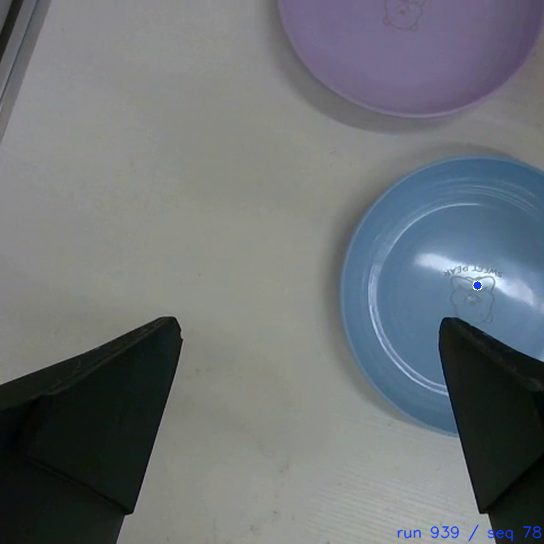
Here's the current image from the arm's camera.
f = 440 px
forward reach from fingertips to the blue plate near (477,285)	12.5cm
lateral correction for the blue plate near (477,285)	right
